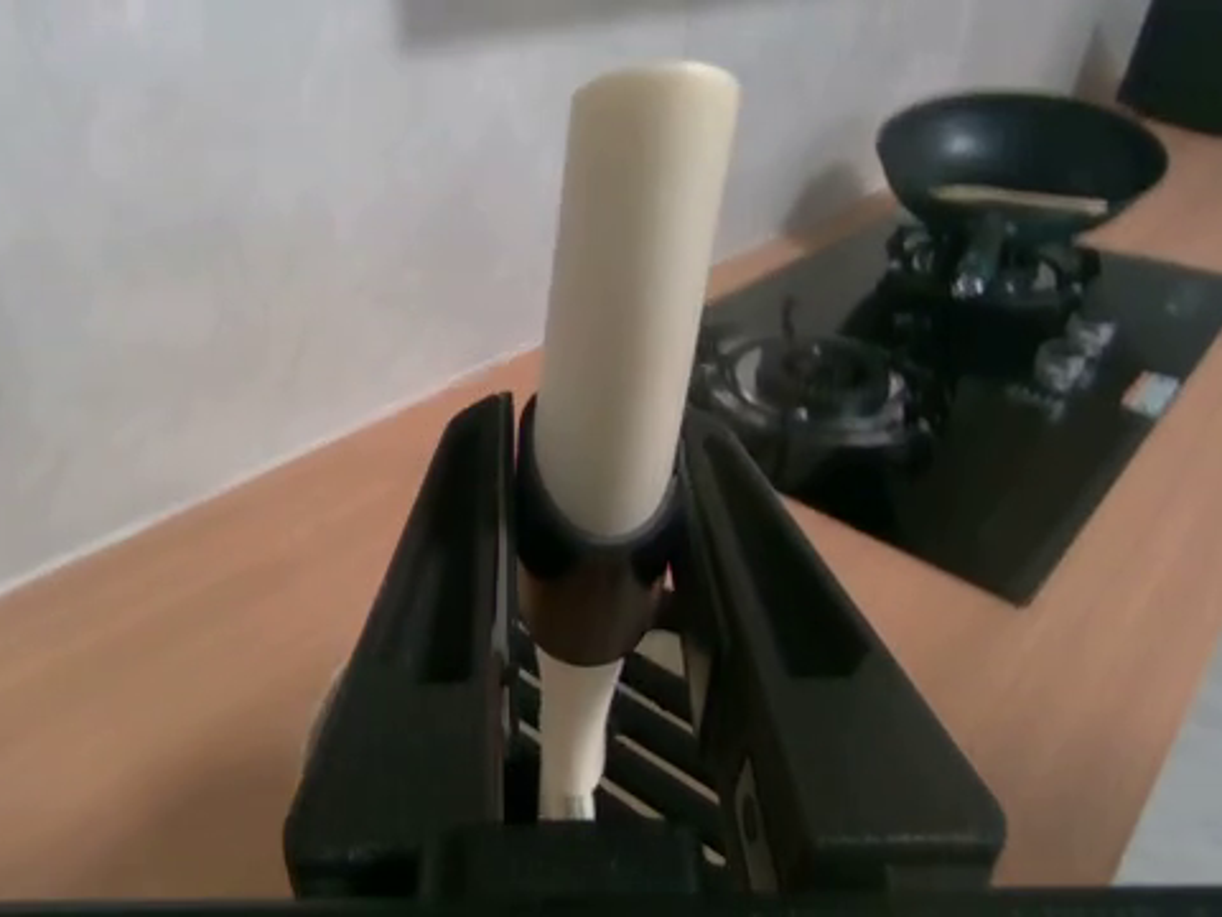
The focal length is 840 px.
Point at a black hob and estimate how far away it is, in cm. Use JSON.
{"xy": [945, 416], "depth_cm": 64.2}
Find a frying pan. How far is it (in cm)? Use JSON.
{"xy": [1019, 141], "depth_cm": 86.8}
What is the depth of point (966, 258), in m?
0.72
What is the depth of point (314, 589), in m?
0.55
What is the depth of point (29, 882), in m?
0.38
